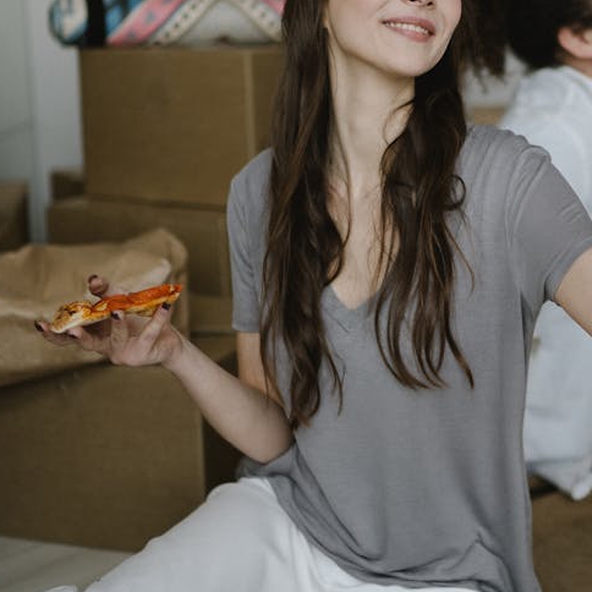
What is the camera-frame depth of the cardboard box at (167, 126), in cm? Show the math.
Edge pixels: (81, 126), (270, 126)
Physical span across the view ≈ 32.2 cm
Span in pixels = 270 - 81 = 189 px
Focal length ≈ 1170 px
Distance from the camera = focal length × physical span / span in pixels = 1170 × 32.2 / 189 = 199.3 cm
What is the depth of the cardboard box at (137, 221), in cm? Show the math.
Edge pixels: (48, 236), (228, 253)
Physical span across the view ≈ 31.5 cm
Span in pixels = √((228 - 48)² + (253 - 236)²) = 181 px
Distance from the camera = focal length × physical span / span in pixels = 1170 × 31.5 / 181 = 203.6 cm
